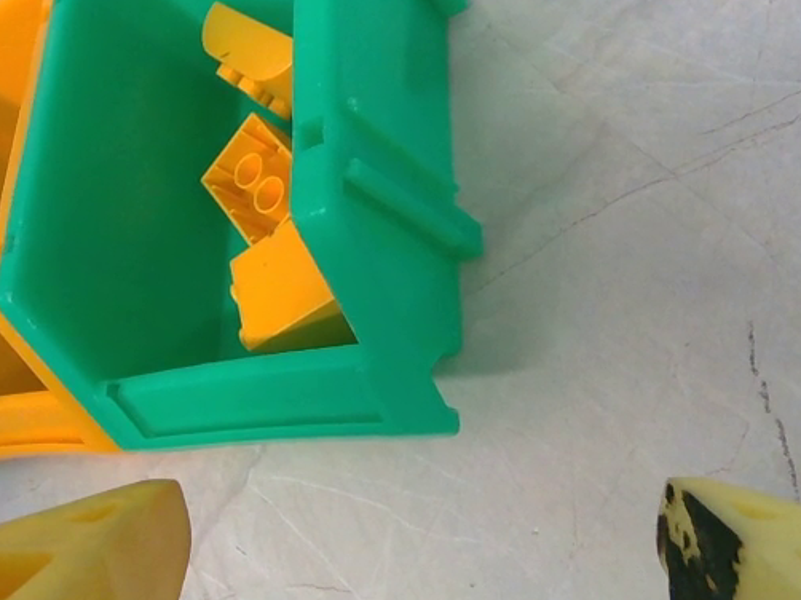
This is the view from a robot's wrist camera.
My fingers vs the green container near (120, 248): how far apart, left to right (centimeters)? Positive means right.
-9.7
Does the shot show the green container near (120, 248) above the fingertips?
Yep.
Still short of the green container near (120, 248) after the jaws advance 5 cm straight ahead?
Yep.
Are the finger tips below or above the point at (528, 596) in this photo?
Above.
